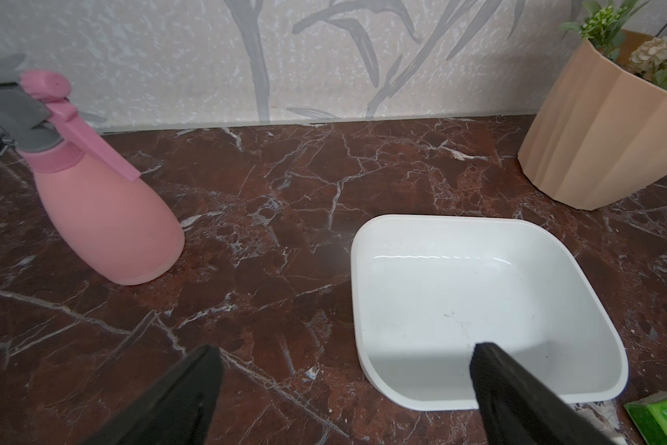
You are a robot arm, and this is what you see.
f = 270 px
> Vertically, in the tool's frame, how far is it from the tool tip's line to the green packet at x=649, y=411 in m?
0.181 m down.
> How much do the fingers need to go left or right to get in line with the green packet at x=649, y=411 in m?
0.284 m to the right.
> How far in the gripper's pointing direction does the green packet at x=649, y=411 lie beyond the fingertips in m?
0.076 m.
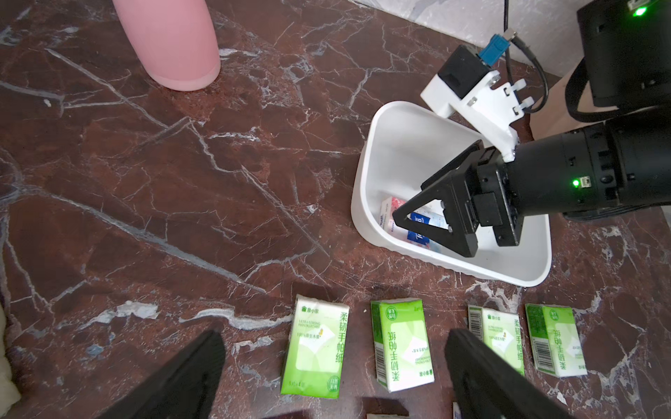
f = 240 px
> Vertically, in the tool's frame, how far is it from the tool tip's line to the green packet at x=313, y=367 in m?
0.122 m down.
> How much do the fingers need to go left or right to get in line with the green packet at x=313, y=367 in m?
0.018 m to the left.
> How far in the gripper's pointing direction does the green packet at x=313, y=367 lie beyond the fingertips in m?
0.063 m.
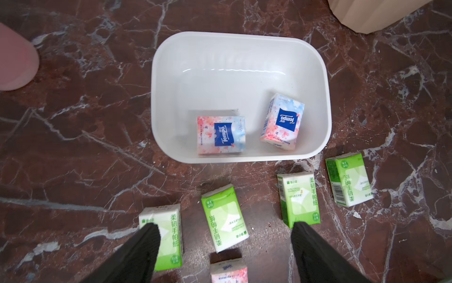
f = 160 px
> How much do the fingers need to go left or right to get in line with the box at x=297, y=184 in m?
0.112 m to the right.
> How far in the gripper's pointing direction does the green packet at x=220, y=202 lie beyond the fingertips in m?
0.105 m.
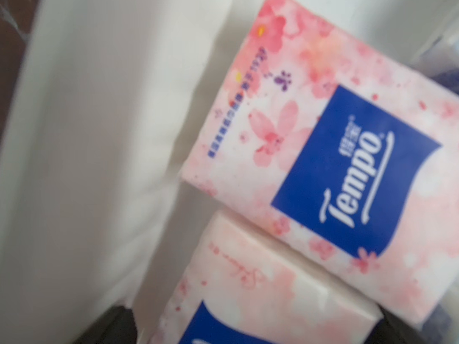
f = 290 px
> How much do the fingers need to go left or right to get in line with the pink packet at x=339, y=148 in m?
0.022 m to the right.
